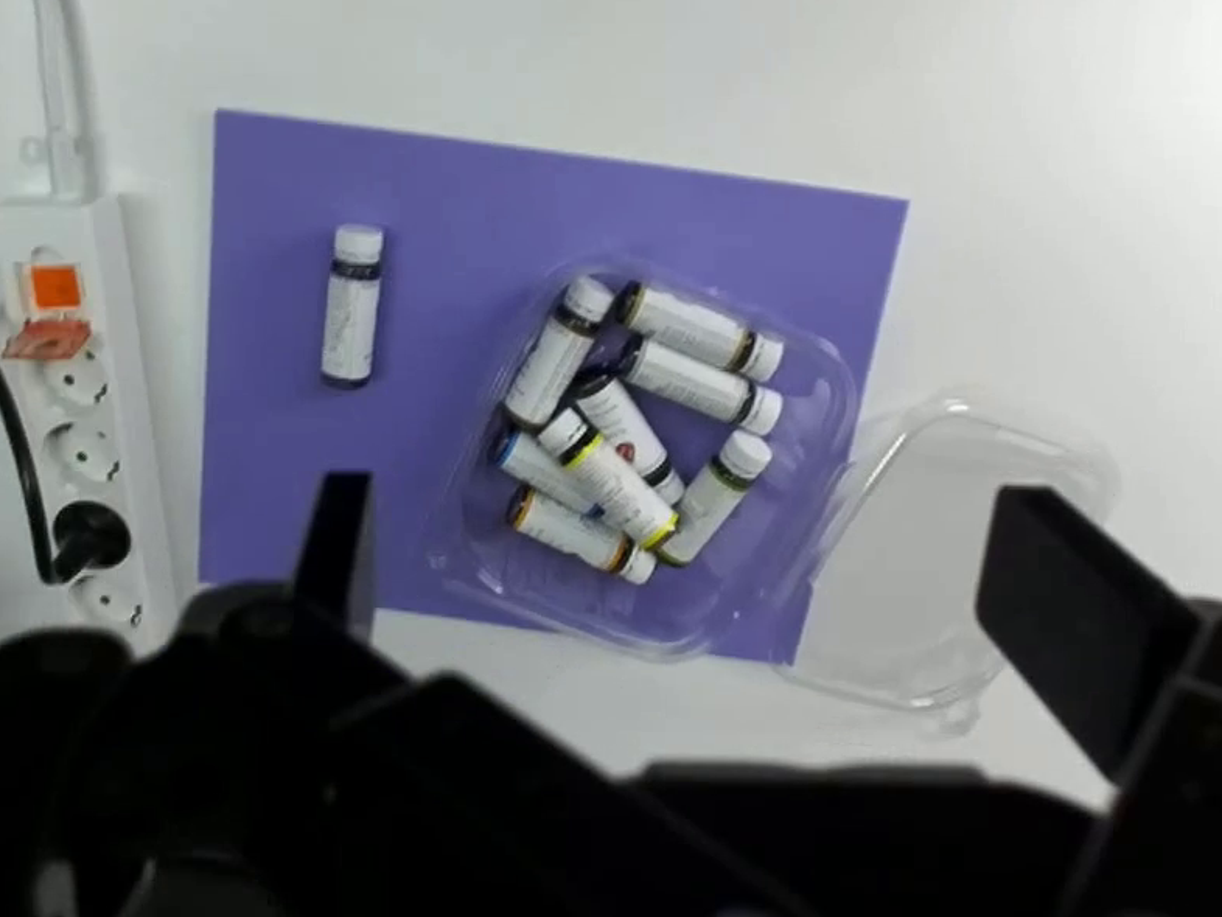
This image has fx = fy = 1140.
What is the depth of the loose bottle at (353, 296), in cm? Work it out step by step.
True span ≈ 7.8 cm
Edge pixels: (345, 386), (360, 226)
Apparent span = sqrt((360 - 345)^2 + (386 - 226)^2) = 161 px
Depth = focal length * true span / apparent span = 1140 * 7.8 / 161 = 55.2 cm
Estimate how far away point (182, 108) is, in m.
0.534
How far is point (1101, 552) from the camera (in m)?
0.135
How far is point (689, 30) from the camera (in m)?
0.509
